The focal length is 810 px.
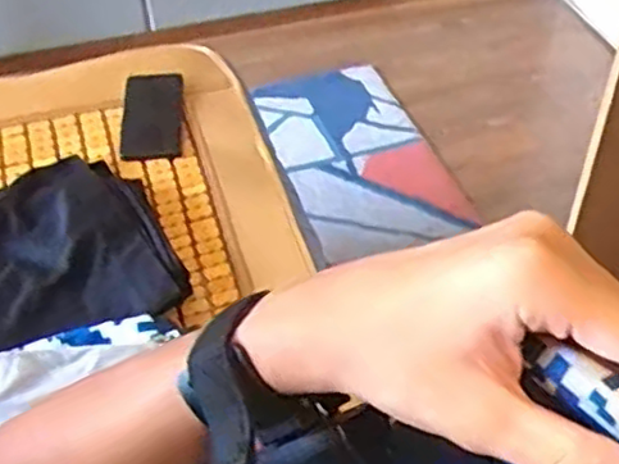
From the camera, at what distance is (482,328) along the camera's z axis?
0.898ft

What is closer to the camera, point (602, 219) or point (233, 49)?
point (602, 219)

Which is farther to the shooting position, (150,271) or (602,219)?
(150,271)

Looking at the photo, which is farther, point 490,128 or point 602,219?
point 490,128

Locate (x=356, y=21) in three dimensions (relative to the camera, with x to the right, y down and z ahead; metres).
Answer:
(0.133, -0.591, 2.287)

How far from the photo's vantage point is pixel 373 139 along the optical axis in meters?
1.90

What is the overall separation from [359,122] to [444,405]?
1.66 metres

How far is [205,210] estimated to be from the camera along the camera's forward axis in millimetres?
947

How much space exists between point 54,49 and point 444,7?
1.09 m

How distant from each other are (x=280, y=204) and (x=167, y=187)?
180mm

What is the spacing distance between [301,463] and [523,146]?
1771 mm

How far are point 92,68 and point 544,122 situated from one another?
127.2cm

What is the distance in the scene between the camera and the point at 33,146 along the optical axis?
1.07 meters

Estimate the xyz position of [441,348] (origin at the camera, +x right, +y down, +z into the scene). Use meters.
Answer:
(0.045, 0.040, 0.279)

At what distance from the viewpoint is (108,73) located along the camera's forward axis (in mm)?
1125

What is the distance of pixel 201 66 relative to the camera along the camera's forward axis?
112.8 cm

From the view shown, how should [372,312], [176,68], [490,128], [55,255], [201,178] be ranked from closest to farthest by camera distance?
[372,312], [55,255], [201,178], [176,68], [490,128]

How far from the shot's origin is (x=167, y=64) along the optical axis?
43.86 inches

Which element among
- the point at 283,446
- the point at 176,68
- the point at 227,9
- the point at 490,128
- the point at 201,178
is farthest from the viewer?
the point at 227,9

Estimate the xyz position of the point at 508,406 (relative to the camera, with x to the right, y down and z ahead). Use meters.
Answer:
(0.066, 0.058, 0.271)

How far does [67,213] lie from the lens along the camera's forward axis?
2.914 feet

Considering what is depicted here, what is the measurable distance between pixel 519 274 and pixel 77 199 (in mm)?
715

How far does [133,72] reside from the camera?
1120mm
